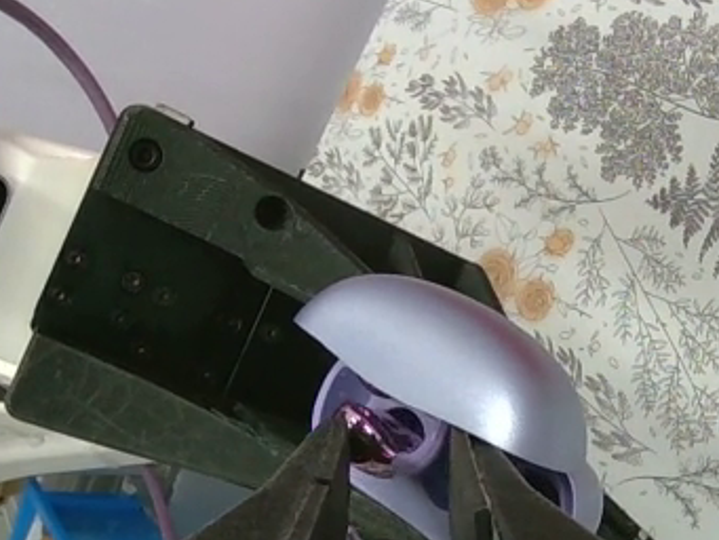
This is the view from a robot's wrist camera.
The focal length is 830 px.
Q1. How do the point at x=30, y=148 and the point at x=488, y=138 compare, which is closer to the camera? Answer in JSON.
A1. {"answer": "point at x=30, y=148"}

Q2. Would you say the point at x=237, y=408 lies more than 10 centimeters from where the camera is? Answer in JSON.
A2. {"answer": true}

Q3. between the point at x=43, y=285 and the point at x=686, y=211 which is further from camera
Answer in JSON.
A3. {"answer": "point at x=686, y=211"}

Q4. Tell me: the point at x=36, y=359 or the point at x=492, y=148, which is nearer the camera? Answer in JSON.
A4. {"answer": "point at x=36, y=359"}

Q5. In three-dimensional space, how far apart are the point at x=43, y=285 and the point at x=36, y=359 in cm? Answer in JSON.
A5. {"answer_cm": 2.8}

